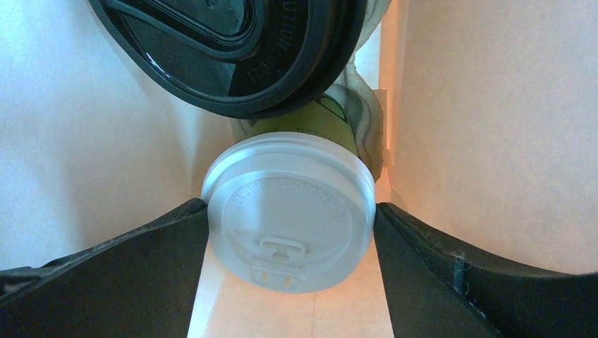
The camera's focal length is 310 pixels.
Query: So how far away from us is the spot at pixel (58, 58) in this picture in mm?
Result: 187
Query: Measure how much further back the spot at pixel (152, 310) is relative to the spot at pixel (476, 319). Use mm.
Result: 25
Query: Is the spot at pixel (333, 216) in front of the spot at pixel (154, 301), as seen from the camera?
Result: No
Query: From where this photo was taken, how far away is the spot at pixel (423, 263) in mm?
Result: 89
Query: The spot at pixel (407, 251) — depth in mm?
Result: 102
